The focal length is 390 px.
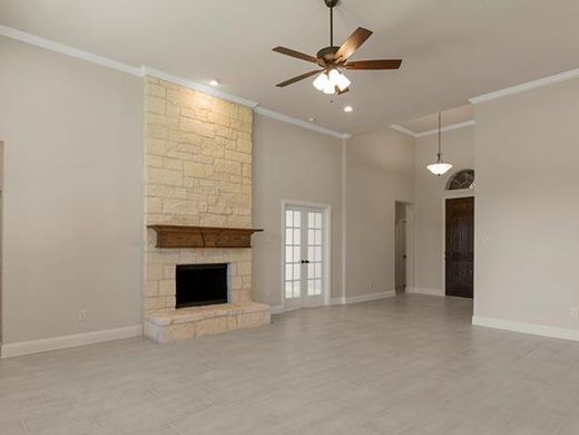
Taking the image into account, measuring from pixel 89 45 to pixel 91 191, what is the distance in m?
1.70

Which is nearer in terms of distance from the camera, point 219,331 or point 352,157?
point 219,331

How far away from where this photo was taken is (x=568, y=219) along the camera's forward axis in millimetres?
5263

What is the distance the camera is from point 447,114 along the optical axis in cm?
866

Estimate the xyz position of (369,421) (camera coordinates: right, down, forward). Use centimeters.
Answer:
(55, 143, 261)

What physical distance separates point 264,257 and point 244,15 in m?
3.89

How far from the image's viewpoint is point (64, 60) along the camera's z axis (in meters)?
4.67

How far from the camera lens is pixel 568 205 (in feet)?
17.3

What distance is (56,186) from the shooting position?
14.7 feet

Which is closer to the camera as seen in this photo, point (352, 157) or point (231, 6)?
point (231, 6)

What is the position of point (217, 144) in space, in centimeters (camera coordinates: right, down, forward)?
(-112, -109, 599)

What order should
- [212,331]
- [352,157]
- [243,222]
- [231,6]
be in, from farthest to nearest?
[352,157], [243,222], [212,331], [231,6]

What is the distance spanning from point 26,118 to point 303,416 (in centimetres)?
430

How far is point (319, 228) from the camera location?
793cm

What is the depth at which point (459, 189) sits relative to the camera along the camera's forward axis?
9318 millimetres

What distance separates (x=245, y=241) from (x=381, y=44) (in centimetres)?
332

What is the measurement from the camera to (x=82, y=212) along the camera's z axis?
466cm

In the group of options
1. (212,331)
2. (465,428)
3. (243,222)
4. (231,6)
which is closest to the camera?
(465,428)

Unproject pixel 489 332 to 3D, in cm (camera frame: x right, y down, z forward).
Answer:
(280, 164, 540)

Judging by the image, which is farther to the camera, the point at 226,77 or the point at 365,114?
the point at 365,114

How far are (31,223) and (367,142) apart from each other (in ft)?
22.2

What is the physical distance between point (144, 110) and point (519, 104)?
532 centimetres

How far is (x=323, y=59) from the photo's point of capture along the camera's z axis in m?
3.80
